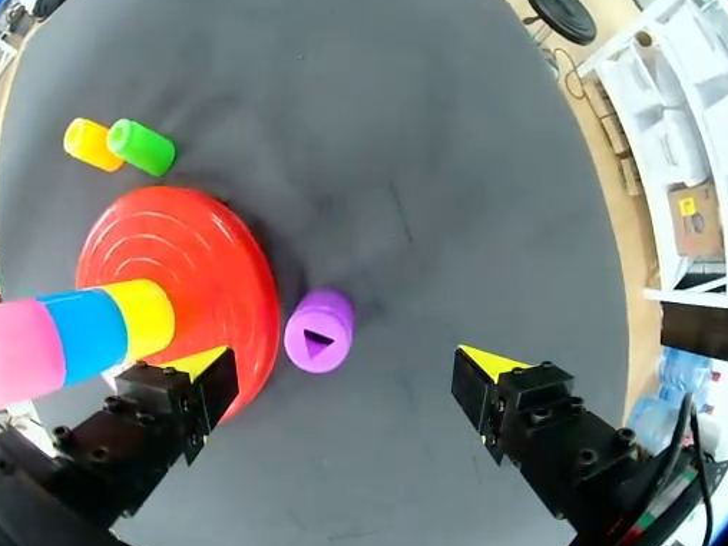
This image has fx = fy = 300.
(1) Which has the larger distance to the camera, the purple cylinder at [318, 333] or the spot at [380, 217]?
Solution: Farther: the spot at [380, 217]
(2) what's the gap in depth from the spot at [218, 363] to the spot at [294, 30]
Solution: by 8.5 cm
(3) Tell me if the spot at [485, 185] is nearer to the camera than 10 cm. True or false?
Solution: false
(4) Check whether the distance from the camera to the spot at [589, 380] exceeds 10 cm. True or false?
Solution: true
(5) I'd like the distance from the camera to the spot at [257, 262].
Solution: About 17.5 cm.
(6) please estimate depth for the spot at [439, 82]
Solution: It's 18.4 cm away.
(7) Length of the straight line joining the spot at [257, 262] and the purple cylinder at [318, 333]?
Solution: roughly 6.6 cm
